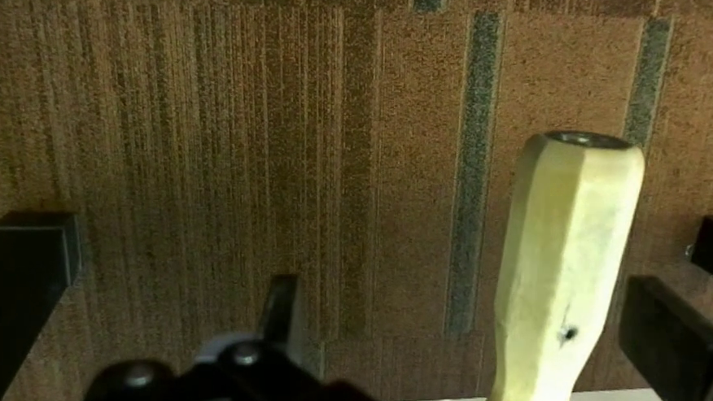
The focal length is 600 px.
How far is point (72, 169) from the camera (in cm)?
97.0
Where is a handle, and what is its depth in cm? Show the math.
Location: (566, 260)
Edges: (499, 271), (611, 295)
Apparent size = √((611 - 499)² + (295 - 271)²) = 115 px
Physical size ≈ 3.5 cm
Distance = focal length × physical size / apparent size = 600 × 3.5 / 115 = 18.3 cm
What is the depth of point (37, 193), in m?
0.97
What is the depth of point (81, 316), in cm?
106.7
